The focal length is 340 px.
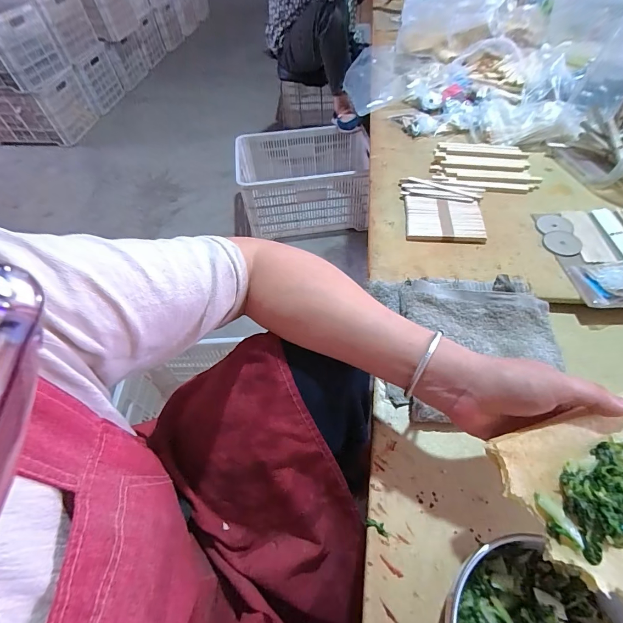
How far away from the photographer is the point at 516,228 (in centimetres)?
54.7

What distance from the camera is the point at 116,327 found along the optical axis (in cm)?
23.1

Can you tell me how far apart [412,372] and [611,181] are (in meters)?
0.611

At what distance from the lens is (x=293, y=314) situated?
12.13 inches

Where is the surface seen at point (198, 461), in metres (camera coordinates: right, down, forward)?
(-0.125, 0.168, 0.379)

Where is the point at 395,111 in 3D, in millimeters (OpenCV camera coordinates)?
(202, -476, 806)

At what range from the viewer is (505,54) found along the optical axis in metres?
0.878

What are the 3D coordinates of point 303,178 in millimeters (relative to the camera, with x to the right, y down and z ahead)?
(-30, -556, 1427)

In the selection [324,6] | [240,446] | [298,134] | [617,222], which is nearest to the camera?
[240,446]

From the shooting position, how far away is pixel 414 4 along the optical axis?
84.5cm

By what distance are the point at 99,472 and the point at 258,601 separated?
239 millimetres

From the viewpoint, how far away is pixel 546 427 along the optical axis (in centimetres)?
25.6

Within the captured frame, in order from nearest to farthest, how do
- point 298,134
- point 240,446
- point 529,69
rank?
point 240,446 < point 529,69 < point 298,134

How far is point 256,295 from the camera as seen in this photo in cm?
32.1

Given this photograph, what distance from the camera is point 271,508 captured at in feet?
1.176

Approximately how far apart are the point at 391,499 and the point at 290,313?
21.6cm

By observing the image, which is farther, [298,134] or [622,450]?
[298,134]

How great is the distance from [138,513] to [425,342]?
255 millimetres

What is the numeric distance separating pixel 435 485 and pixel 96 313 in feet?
1.126

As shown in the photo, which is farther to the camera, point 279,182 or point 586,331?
point 279,182

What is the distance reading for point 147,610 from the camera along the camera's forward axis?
0.757 ft

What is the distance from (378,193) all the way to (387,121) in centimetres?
28.2
